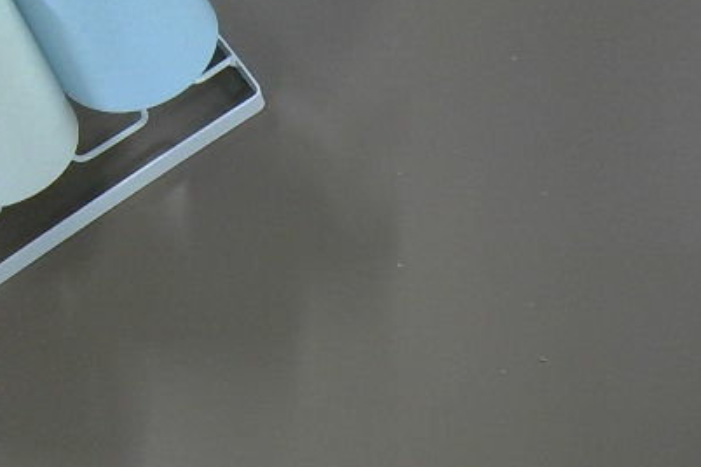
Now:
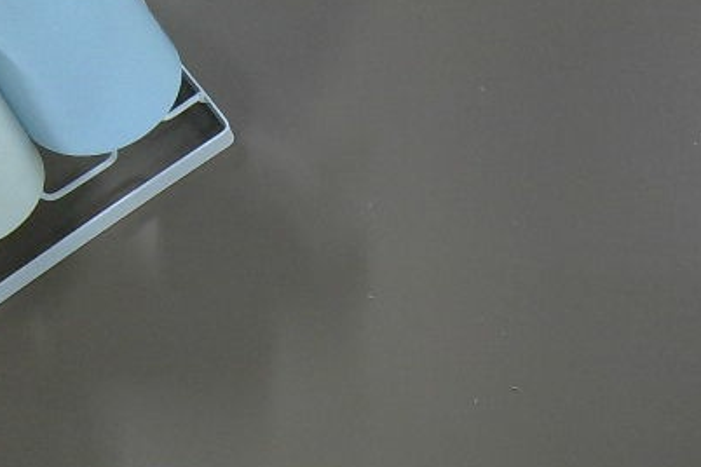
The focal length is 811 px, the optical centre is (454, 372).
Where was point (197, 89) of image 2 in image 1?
[229, 53]
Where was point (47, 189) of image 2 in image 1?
[79, 149]
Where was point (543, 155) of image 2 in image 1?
[574, 127]
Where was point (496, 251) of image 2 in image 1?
[525, 222]
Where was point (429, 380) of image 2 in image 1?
[457, 349]
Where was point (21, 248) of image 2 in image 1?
[50, 209]
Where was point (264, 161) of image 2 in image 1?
[293, 127]
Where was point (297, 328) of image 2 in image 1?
[325, 295]
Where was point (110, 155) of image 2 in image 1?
[142, 116]
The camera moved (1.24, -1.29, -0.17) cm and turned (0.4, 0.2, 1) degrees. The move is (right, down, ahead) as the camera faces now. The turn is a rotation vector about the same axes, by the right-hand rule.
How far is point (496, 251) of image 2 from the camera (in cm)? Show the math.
Same point in image 1: (525, 222)
Lens distortion: small
With the camera's turn undone = (525, 222) rotated by (-0.4, -0.2, -1) degrees = (519, 227)
Shift in y = 227 - 251 = -24 px
Pixels from centre = 227 - 372 = -145 px
Depth = (focal length * move down - pixels from centre * move ahead) / shift = (811 * (-1.29) - (-145) * (-0.17)) / (-24) = (-1046.19 - 24.65) / (-24) = -1070.84 / (-24) = 44.6 cm
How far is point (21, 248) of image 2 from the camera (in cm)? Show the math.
Same point in image 1: (50, 209)
Lens distortion: small
With the camera's turn undone = (50, 209) rotated by (-0.4, -0.2, -1) degrees = (44, 222)
Shift in y = 222 - 248 = -26 px
Pixels from centre = 222 - 372 = -150 px
Depth = (focal length * move down - pixels from centre * move ahead) / shift = (811 * (-1.29) - (-150) * (-0.17)) / (-26) = (-1046.19 - 25.5) / (-26) = -1071.69 / (-26) = 41.2 cm
